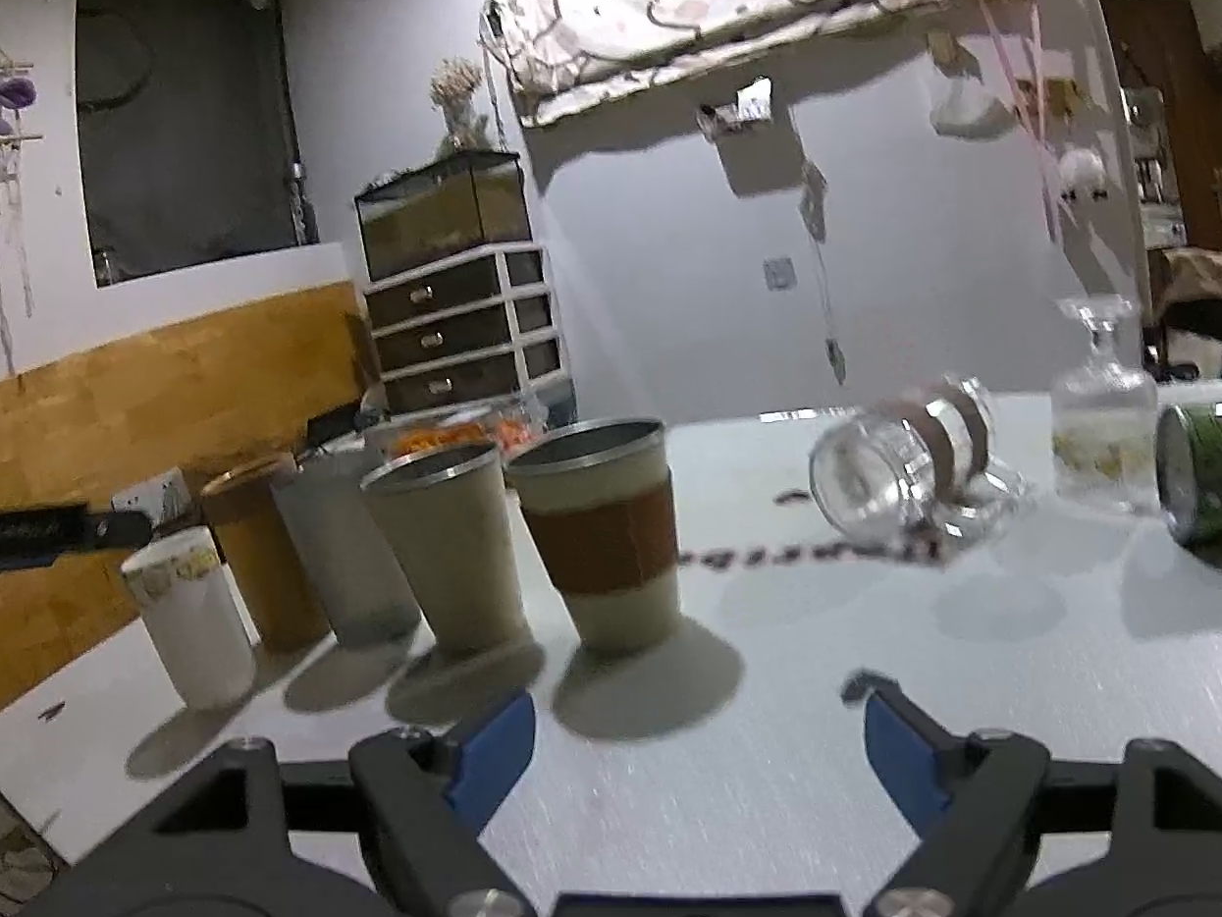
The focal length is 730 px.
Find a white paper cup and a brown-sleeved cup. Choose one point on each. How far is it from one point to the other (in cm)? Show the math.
White paper cup: pixel (175, 579), depth ≈ 33.3 cm
Brown-sleeved cup: pixel (594, 486), depth ≈ 32.5 cm
Gap in the image plane ≈ 25.5 cm
Depth gap = 33.3 - 32.5 = 0.8 cm
Distance = √(gap in the image plane² + depth gap²) = √(25.5² + 0.8²) = 25.5 cm
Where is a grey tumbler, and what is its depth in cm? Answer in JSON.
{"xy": [344, 552], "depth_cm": 39.6}
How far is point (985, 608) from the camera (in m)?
0.335
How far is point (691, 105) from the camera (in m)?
1.220
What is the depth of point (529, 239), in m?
1.379
